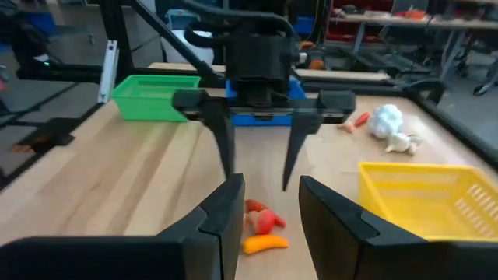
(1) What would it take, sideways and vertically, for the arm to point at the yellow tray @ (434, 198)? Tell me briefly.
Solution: Roughly 235 mm to the right and 132 mm down.
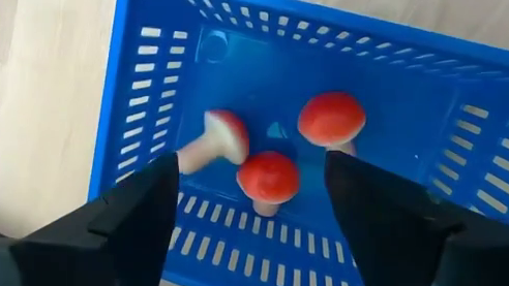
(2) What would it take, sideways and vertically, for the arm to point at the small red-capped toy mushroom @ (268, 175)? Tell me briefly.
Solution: Roughly 12 mm to the right and 21 mm down.
